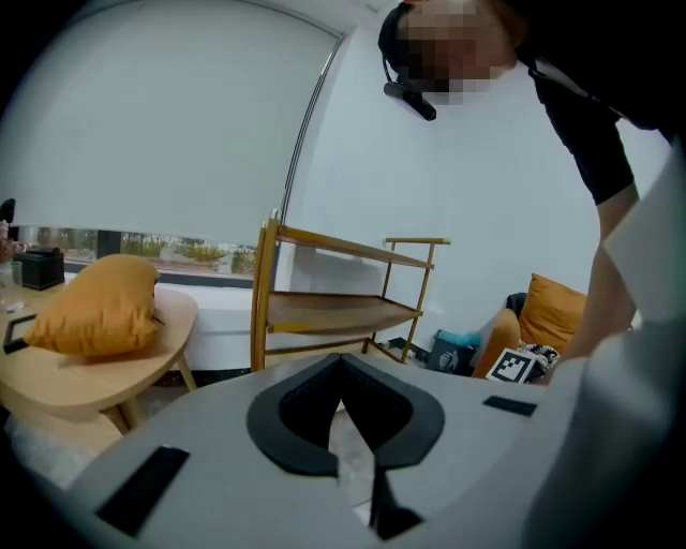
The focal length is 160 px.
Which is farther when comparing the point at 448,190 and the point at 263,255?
the point at 448,190

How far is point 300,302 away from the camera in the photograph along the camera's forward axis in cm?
57.1

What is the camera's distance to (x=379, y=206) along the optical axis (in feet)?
2.82

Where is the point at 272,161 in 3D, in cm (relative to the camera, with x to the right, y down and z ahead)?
(-32.0, -53.5, 63.6)

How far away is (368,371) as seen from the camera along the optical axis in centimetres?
8.0

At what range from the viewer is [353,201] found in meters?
0.76

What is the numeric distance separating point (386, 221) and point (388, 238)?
109mm

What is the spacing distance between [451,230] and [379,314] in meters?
0.94

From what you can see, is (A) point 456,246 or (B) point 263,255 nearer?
(B) point 263,255

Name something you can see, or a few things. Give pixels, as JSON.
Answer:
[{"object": "round wooden table", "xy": [97, 371]}, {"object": "orange cushion", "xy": [97, 306]}]

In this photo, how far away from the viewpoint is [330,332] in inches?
15.97

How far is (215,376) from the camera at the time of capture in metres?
0.51

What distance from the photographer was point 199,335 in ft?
1.53

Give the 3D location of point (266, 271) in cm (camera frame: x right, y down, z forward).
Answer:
(-15.5, -0.6, 31.9)

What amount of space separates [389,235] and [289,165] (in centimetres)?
67.2

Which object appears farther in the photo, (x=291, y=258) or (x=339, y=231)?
(x=339, y=231)

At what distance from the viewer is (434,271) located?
3.652 feet

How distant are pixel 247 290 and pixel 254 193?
461 millimetres
